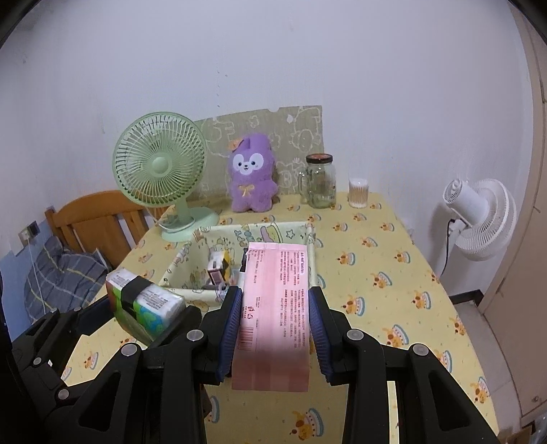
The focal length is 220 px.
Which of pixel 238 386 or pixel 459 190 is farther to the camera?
pixel 459 190

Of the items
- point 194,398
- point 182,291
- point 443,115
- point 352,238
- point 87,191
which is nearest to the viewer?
point 194,398

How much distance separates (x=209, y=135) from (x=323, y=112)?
35.8 cm

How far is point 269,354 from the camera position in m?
0.095

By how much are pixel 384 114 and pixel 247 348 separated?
2.334 ft

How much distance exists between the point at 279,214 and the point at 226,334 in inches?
20.90

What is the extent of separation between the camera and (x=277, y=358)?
9.4 cm

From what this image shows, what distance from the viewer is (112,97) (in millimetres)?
567

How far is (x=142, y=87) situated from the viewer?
560mm

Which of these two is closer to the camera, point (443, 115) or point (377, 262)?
point (377, 262)

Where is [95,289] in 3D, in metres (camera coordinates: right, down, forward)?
(-0.772, 0.277, 0.698)

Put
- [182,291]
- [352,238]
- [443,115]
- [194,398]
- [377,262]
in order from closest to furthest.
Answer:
[194,398]
[182,291]
[377,262]
[352,238]
[443,115]

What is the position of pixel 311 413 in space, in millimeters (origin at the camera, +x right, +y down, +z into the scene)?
(41, 208, 174)

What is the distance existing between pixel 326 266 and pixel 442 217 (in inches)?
26.07

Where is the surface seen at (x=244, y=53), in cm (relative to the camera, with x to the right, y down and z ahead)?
(-8.6, -50.2, 51.4)

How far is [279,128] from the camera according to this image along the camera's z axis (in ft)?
2.052

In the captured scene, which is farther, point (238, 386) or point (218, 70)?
point (218, 70)

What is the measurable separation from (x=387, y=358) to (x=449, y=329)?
0.293 m

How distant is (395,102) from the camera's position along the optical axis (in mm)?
541

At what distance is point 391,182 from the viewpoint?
0.668 metres

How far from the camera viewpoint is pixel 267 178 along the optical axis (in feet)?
2.011

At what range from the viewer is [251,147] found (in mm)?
614

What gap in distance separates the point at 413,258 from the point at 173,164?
20.65 inches
